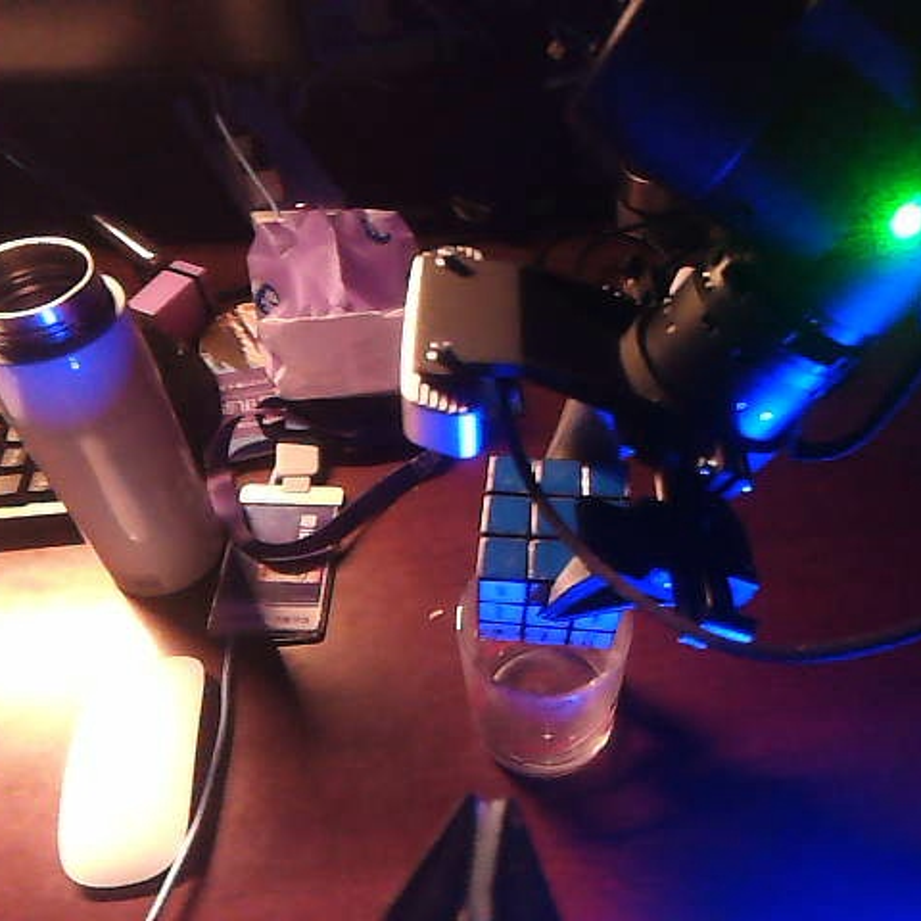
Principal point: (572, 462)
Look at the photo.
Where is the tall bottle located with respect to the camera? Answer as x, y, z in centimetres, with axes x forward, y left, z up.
(36.2, 21.5, 5.2)
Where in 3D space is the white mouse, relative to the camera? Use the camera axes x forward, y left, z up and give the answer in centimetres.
(41.1, 20.9, -15.2)
